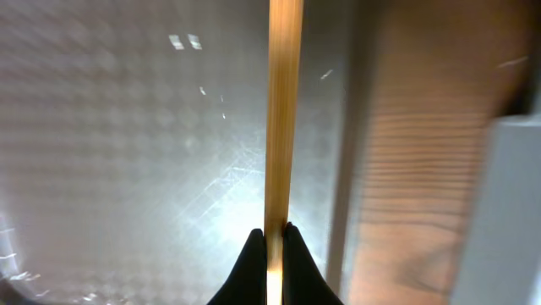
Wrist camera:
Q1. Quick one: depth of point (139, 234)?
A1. 21.4 centimeters.

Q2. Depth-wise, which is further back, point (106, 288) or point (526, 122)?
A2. Point (106, 288).

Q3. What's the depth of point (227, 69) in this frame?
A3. 17.3 centimeters.

